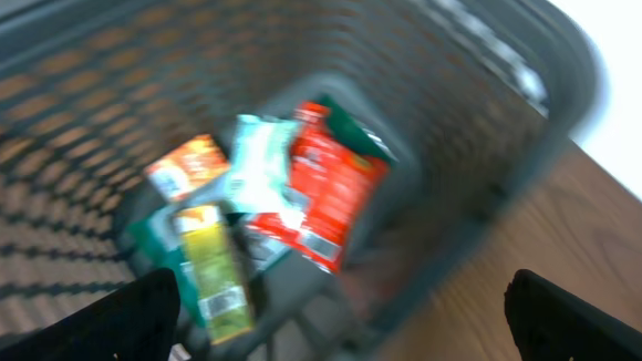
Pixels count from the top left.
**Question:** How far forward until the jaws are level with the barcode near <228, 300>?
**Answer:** About 0.182 m, forward only.

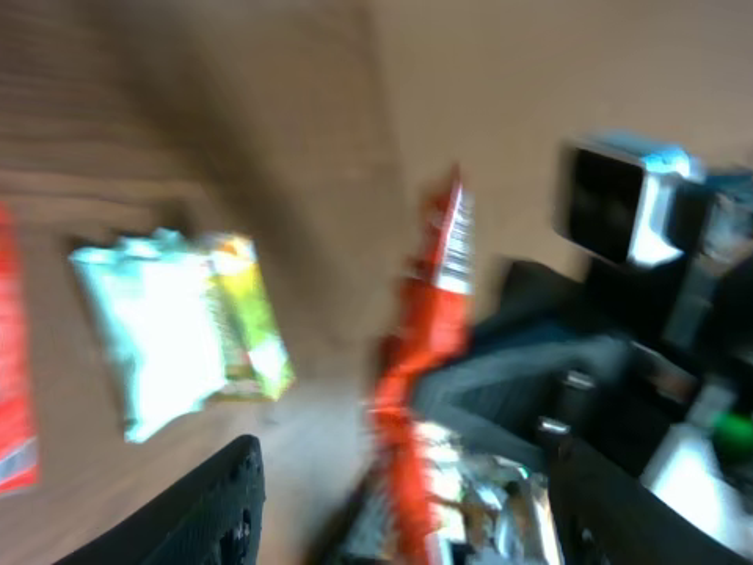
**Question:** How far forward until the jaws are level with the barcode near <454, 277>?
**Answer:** About 0.074 m, forward only.

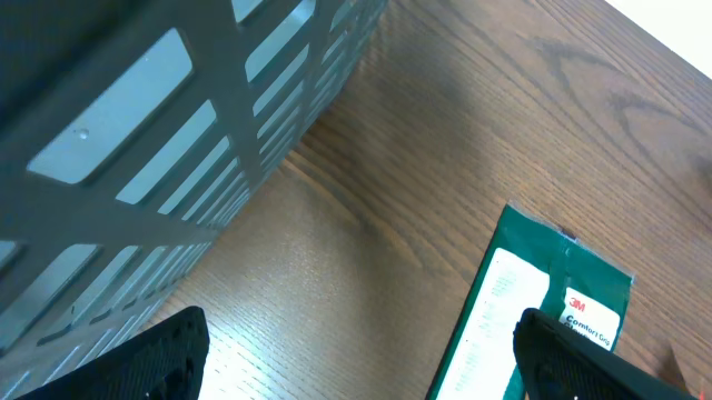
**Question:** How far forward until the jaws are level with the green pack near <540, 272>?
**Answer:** About 0.175 m, forward only.

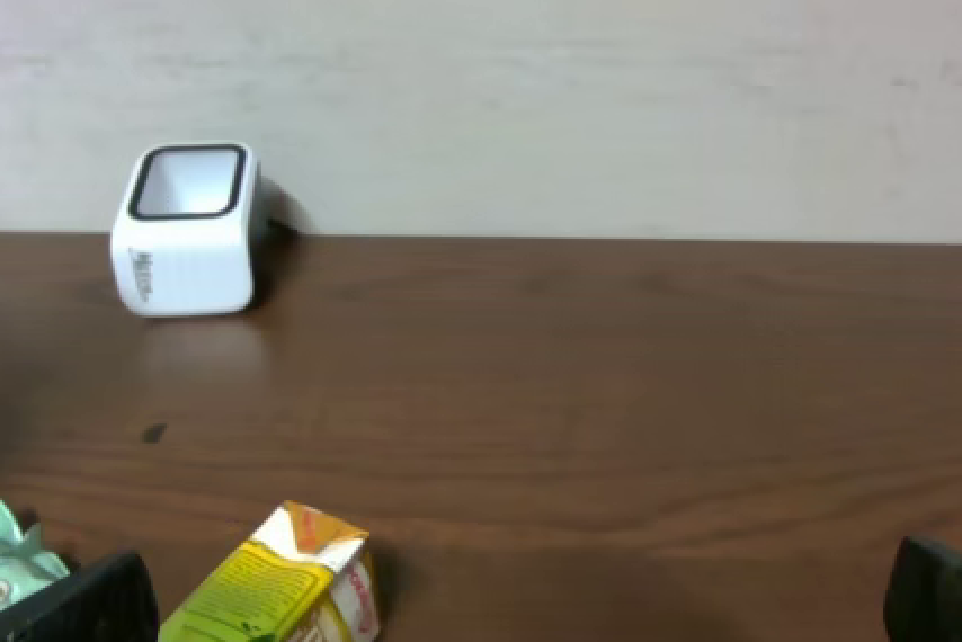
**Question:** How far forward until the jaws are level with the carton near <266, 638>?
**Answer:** About 0.085 m, forward only.

